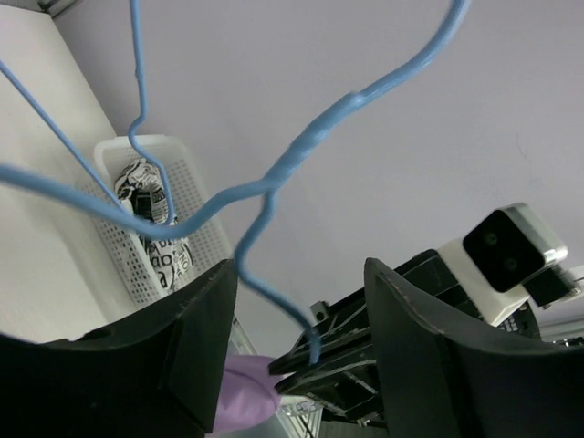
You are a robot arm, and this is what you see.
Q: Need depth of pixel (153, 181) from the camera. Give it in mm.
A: 559 millimeters
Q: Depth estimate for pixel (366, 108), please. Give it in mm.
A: 677 millimeters
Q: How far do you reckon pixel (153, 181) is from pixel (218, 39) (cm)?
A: 32.7 centimeters
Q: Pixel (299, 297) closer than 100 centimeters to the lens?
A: Yes
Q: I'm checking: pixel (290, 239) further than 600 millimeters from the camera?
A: Yes
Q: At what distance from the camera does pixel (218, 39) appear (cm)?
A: 69.1 centimeters
